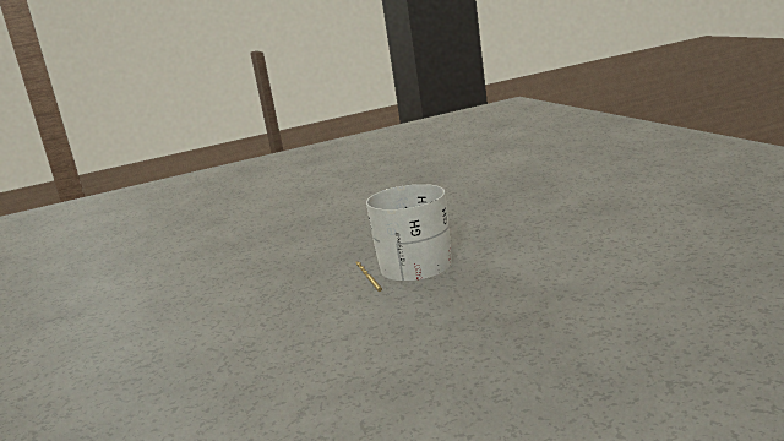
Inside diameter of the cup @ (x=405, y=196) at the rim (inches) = 2.1
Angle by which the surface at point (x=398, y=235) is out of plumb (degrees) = 1
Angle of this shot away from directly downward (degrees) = 71
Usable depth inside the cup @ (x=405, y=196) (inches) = 1.8
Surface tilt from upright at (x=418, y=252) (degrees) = 3
